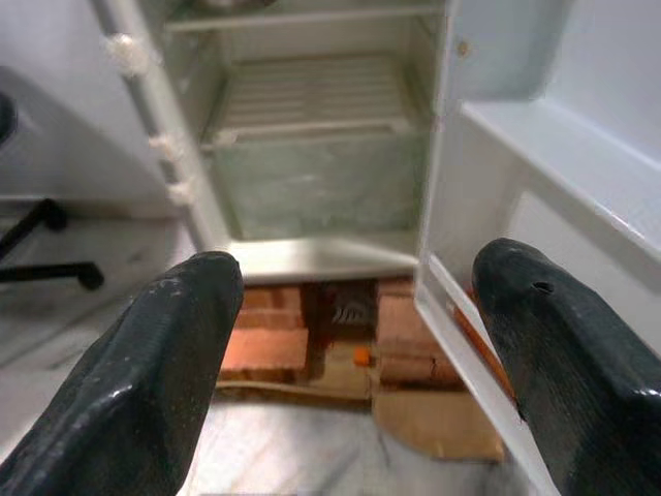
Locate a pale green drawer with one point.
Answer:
[319, 187]

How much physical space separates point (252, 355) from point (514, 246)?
2.676ft

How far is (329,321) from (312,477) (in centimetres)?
31.4

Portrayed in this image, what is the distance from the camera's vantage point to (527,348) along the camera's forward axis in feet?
0.253

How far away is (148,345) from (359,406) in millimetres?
840

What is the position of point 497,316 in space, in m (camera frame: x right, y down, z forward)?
(0.035, 0.015, 0.088)

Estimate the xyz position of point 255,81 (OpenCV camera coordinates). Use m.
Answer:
(-0.148, -0.318, 0.800)

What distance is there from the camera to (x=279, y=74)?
814 millimetres

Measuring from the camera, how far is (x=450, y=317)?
0.550 meters

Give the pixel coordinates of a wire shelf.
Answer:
[311, 93]

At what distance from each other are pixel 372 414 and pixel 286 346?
0.217 metres

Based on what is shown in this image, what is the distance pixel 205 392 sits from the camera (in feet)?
0.254

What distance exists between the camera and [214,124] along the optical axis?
0.663m

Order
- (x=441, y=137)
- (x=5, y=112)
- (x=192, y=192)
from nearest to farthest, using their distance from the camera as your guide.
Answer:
(x=441, y=137) → (x=192, y=192) → (x=5, y=112)

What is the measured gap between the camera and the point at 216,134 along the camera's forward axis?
63.6 centimetres

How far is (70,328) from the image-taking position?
1001 mm

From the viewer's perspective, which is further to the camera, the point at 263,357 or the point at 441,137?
the point at 263,357

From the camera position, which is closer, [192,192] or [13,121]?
[192,192]

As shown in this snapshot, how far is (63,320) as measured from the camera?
3.349ft
